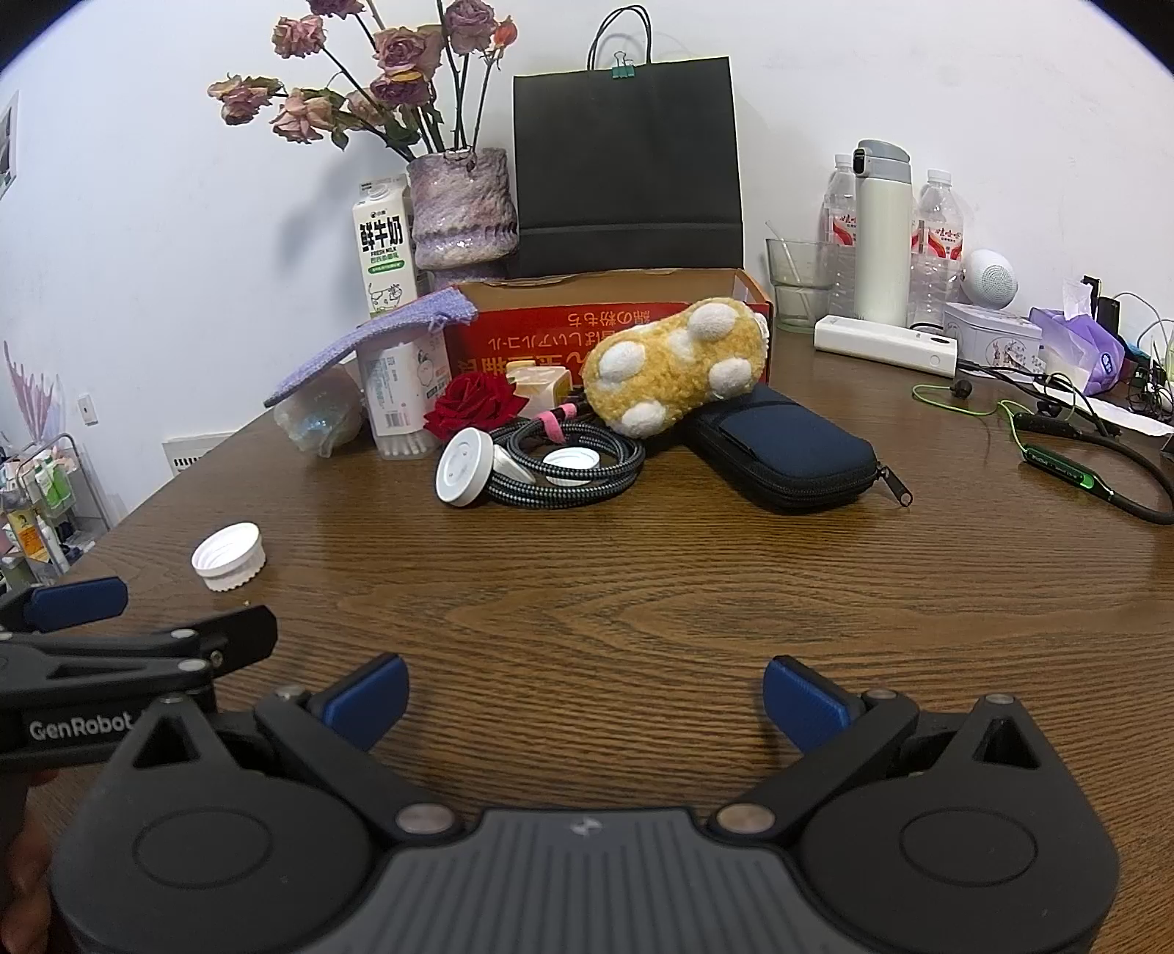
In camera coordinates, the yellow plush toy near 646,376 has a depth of 27.4 cm.
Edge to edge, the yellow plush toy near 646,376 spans 5.1 cm.
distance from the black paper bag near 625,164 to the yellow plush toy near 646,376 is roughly 40.0 cm
